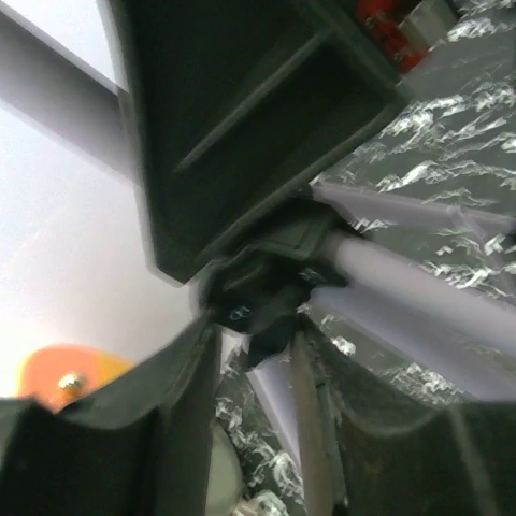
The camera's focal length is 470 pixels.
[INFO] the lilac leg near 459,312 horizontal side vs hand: Right.
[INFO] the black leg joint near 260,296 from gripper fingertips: 1.4 centimetres.
